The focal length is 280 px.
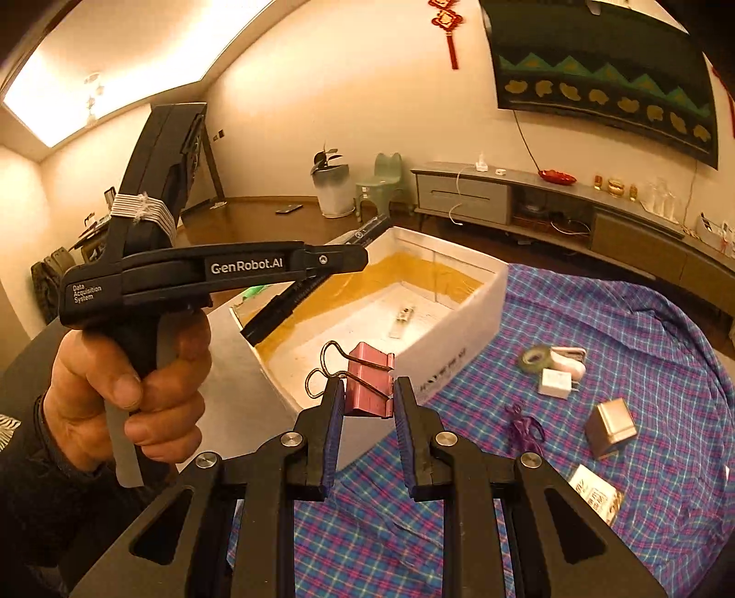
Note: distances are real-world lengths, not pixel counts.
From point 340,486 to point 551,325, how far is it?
0.39m

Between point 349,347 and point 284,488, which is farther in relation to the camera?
point 349,347

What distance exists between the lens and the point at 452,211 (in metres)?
1.60

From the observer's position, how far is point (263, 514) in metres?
0.05

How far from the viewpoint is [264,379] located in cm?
40.5

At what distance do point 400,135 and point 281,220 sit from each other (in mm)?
1472

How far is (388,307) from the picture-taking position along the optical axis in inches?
19.68

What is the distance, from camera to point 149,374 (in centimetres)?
11.5

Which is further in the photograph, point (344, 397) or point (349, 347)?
point (349, 347)

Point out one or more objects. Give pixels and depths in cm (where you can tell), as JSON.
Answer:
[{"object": "white plug", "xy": [556, 383], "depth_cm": 28.8}, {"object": "plaid cloth", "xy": [643, 322]}, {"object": "small cube box", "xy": [611, 428]}, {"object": "tape roll", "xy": [535, 359], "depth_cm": 33.8}, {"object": "printed packet", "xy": [597, 499]}, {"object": "pink binder clip", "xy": [370, 384], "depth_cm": 12.0}]

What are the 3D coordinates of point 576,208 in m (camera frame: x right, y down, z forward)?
(1.233, -0.612, 1.245)

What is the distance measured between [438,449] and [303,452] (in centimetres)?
4.0

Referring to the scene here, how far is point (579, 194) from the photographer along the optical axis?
1017 millimetres

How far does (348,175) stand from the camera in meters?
2.28

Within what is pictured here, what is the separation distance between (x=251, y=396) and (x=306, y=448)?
1.148 feet

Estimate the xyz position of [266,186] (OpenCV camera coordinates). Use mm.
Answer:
(-1397, -1750, 3483)

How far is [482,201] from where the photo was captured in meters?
1.43

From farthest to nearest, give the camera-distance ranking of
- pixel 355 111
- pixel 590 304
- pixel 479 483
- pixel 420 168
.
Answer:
pixel 355 111
pixel 420 168
pixel 590 304
pixel 479 483
